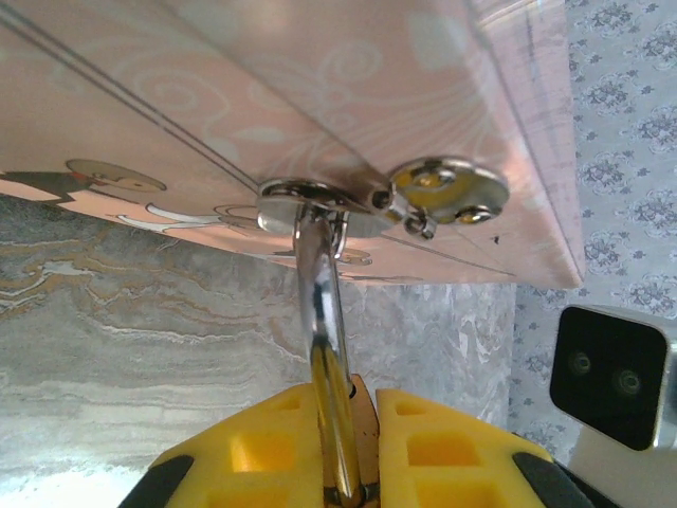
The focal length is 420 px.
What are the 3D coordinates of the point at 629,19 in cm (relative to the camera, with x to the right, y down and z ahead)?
(41.2, -33.8, 59.1)

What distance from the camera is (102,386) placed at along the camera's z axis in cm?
11.0

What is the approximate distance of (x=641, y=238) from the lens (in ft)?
1.852

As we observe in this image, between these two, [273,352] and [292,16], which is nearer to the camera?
[292,16]

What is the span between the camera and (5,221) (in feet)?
0.299

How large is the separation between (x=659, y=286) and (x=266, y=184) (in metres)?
0.651

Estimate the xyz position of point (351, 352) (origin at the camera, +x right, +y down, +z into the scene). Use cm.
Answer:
(0.4, 5.1, 21.7)

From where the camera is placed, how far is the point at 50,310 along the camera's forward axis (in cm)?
9.9

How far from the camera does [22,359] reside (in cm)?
9.5

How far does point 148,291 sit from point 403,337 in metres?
0.183

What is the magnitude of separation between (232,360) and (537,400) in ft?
1.938

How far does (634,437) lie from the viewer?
133 mm

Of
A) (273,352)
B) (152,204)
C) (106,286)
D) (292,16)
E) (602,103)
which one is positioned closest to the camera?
(292,16)

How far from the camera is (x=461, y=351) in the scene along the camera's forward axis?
1.235 feet

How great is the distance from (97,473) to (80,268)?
0.056 m

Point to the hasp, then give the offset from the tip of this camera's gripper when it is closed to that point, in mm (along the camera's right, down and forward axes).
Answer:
(307, 201), offset (-7, -43, -29)

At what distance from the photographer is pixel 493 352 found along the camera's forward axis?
1.573 feet

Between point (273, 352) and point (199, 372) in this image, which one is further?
point (273, 352)
